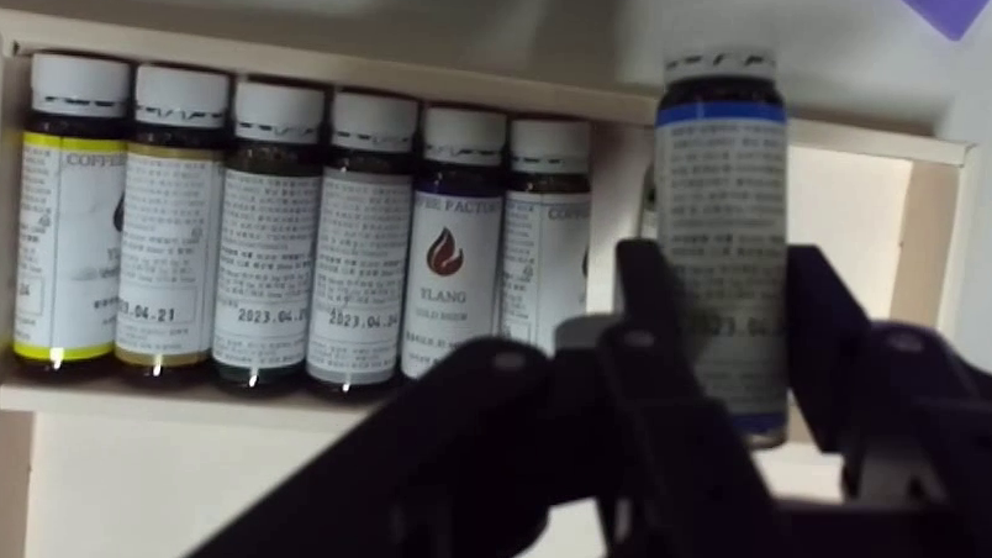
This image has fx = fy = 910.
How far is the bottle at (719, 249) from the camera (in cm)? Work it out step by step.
Physical size ≈ 2.2 cm
Edges: (663, 249), (785, 249)
Apparent size = 785 - 663 = 122 px
Depth = focal length · physical size / apparent size = 910 · 2.2 / 122 = 16.4 cm
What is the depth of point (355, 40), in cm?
24.5
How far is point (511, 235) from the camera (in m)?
0.240
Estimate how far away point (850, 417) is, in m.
0.131
